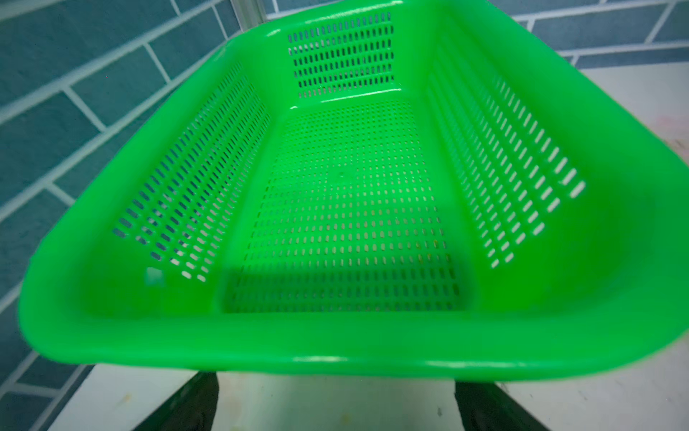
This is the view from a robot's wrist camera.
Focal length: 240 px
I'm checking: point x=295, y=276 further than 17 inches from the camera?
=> No.
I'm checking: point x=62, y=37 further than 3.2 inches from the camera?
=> Yes.
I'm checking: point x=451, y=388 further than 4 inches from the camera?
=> Yes.
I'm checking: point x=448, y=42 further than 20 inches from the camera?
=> No.
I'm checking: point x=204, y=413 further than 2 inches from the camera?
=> Yes.
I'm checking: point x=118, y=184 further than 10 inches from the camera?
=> No.
